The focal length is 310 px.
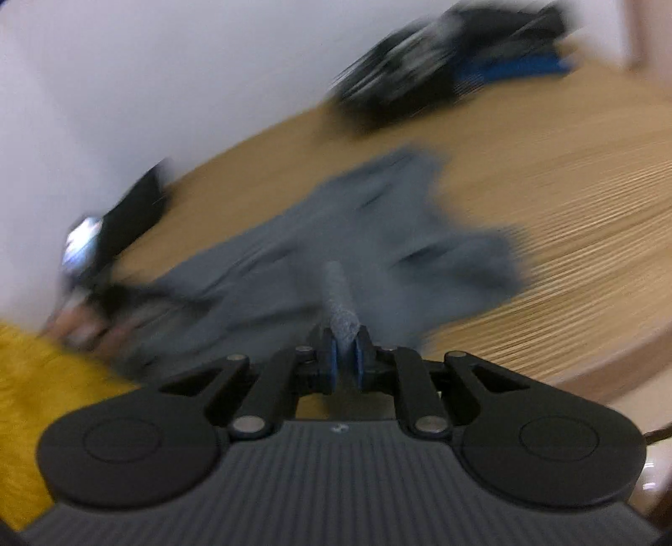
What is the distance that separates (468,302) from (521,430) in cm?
24.4

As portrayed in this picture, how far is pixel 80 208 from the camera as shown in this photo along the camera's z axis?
84.8 centimetres

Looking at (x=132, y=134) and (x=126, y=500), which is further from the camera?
(x=132, y=134)

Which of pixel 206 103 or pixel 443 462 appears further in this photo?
pixel 206 103

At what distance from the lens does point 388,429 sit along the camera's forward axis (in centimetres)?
6.0

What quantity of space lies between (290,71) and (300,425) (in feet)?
2.861

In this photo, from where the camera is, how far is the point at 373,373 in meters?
0.095

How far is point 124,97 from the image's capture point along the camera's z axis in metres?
0.642

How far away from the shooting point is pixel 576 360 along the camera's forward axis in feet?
0.671

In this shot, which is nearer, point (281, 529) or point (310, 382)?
point (281, 529)

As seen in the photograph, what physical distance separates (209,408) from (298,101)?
0.870 m

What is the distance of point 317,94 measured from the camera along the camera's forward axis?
73.9 cm

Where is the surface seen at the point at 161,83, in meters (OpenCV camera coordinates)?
(-0.516, -0.570, 0.645)

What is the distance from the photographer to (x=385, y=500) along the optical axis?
4.1 cm

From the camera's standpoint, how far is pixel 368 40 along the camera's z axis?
62.9 cm

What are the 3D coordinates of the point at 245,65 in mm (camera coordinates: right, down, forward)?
(-259, -582, 656)

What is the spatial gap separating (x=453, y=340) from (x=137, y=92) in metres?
1.008
